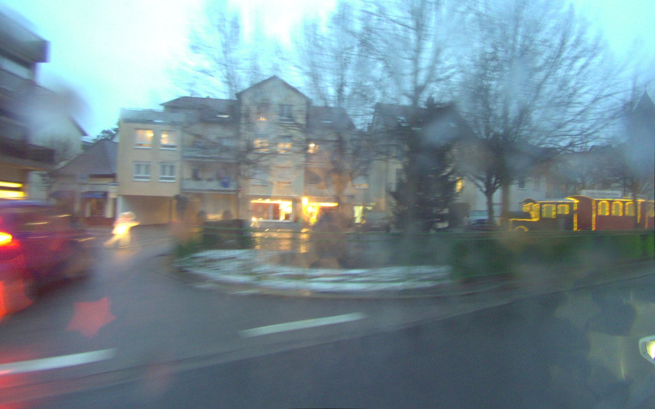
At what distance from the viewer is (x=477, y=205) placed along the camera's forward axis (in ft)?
116

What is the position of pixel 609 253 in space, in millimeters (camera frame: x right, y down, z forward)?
(7976, 1281, 9570)

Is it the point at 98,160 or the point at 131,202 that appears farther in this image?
the point at 131,202

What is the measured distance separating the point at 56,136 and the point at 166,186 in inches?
618

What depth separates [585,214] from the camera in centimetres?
1744

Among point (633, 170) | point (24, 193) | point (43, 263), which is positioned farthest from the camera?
point (24, 193)

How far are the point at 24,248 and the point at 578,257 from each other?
1128 centimetres

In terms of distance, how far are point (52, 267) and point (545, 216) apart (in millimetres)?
19436

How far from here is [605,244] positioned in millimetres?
9176

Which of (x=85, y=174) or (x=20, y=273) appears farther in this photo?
(x=85, y=174)

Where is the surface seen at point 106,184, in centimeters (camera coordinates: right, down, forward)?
(-1895, -182, 2844)

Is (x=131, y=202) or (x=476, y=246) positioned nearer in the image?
(x=476, y=246)

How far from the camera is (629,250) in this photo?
1011 cm

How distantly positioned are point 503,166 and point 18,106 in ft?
78.5

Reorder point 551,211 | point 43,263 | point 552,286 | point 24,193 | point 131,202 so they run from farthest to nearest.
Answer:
1. point 131,202
2. point 24,193
3. point 551,211
4. point 552,286
5. point 43,263

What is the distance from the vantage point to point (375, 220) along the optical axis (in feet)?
68.9

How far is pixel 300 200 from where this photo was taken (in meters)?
30.1

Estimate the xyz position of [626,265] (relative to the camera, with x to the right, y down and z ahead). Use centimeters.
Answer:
(808, 153, 916)

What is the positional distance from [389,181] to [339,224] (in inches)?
931

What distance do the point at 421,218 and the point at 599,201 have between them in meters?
8.96

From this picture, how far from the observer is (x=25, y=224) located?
479 centimetres

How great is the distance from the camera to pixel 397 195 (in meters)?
19.0

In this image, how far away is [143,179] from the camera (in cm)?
2903
